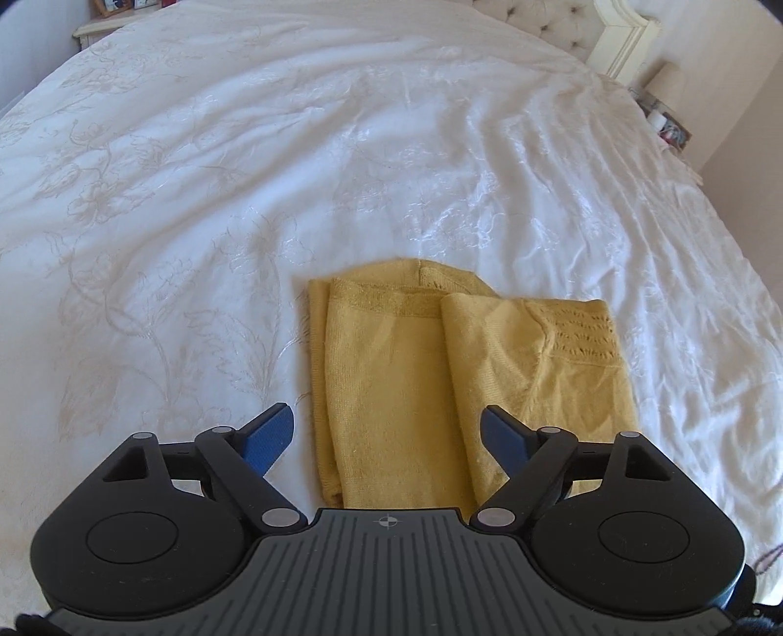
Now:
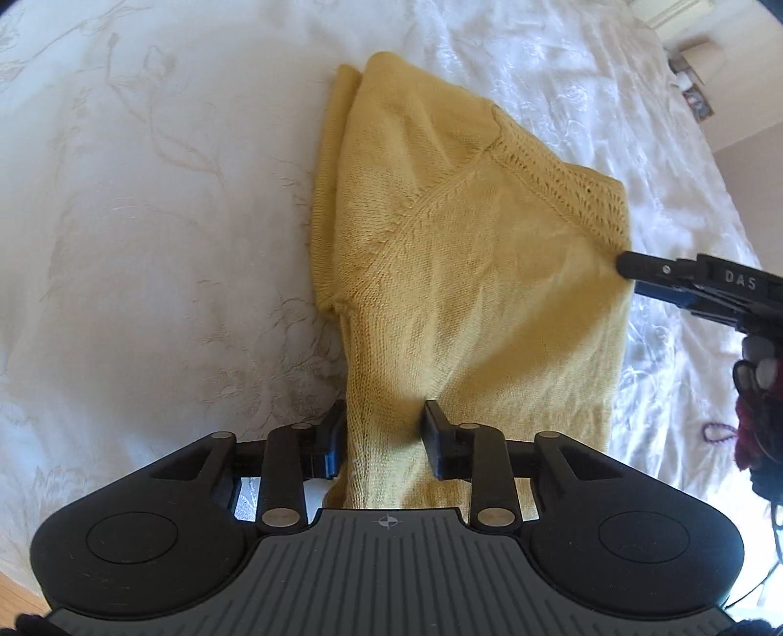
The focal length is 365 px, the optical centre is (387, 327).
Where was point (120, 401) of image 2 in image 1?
out of view
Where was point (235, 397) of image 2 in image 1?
out of view
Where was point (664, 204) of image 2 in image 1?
[714, 391]
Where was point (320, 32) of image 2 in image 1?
hidden
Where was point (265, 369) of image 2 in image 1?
out of view
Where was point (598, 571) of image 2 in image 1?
on the gripper
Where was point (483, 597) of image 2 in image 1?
on the gripper
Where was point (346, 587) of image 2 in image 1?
on the gripper
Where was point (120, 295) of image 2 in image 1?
out of view
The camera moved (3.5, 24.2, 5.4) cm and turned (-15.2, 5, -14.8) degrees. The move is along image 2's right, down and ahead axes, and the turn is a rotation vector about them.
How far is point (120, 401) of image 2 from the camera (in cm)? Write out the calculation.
Match in image 1: out of view, so can't triangulate
Estimated depth ~ 9.7 cm
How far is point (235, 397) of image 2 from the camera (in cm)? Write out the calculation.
Match in image 1: out of view, so can't triangulate
Estimated depth ~ 12.0 cm
